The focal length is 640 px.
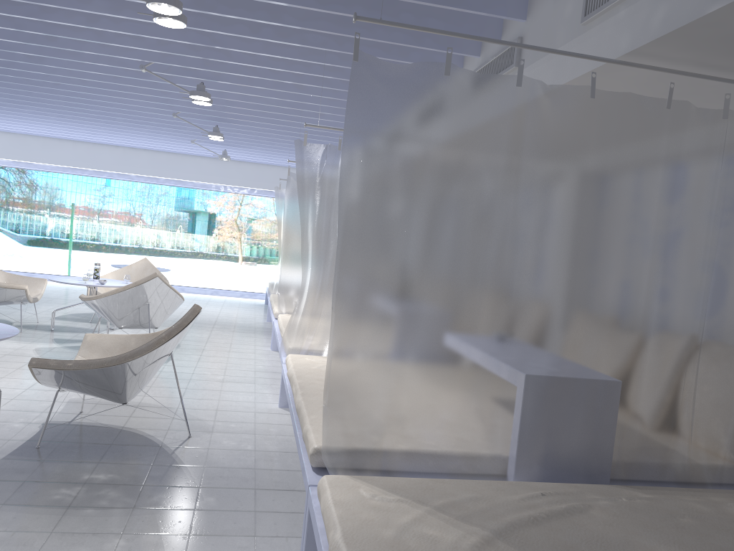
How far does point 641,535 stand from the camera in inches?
75.2

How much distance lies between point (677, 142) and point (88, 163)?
10455mm

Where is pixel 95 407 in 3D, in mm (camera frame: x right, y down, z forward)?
(-1704, 826, 3992)

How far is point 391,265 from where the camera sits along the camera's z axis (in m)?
2.29

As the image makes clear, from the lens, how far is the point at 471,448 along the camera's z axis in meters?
2.40

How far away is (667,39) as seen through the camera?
7.22ft

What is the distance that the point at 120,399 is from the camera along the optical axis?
335 cm

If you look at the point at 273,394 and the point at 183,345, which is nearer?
the point at 273,394

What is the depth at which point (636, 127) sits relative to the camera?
8.00ft

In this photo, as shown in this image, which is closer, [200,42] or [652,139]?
[652,139]

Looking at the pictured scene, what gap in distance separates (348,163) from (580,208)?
0.89 metres

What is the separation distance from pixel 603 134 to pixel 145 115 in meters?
6.53

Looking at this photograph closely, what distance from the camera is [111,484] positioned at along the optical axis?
9.36 ft

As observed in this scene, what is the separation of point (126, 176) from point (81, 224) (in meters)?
2.18

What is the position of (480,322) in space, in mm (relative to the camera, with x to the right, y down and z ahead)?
(424, 175, 2374)

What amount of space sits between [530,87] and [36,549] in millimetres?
2426

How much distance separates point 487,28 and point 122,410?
10.5ft

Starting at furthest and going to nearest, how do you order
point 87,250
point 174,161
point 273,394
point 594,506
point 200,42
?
point 87,250, point 174,161, point 273,394, point 200,42, point 594,506

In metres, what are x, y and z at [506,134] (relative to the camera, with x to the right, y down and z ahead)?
(0.51, -0.52, 2.34)

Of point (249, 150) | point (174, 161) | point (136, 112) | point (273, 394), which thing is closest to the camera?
point (273, 394)

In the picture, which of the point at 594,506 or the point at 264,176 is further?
the point at 264,176

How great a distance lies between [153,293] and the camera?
18.6 ft

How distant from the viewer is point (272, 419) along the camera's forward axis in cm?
413
